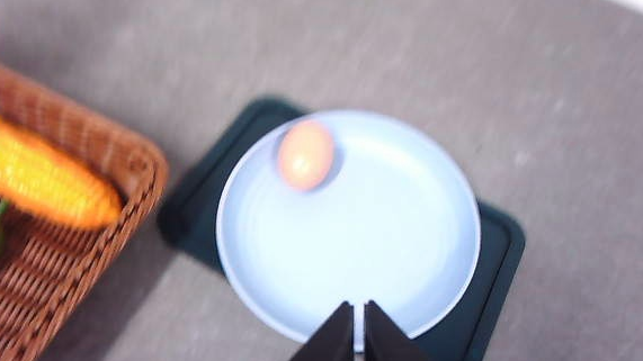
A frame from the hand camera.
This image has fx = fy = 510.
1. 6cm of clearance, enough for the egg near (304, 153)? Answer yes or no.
yes
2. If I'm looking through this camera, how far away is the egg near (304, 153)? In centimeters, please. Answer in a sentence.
From the viewpoint of this photo, the egg near (304, 153) is 39.5cm away.
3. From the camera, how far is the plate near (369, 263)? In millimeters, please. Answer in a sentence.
The z-distance from the camera to the plate near (369, 263) is 396mm.
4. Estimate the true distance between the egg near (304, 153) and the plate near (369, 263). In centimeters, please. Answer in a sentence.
Between the egg near (304, 153) and the plate near (369, 263), the distance is 10.0cm.
